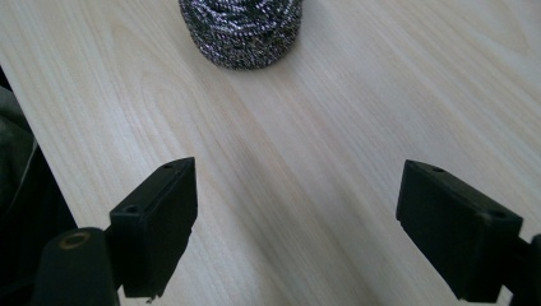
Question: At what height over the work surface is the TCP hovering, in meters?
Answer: 0.024

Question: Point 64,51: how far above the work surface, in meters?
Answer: 0.000

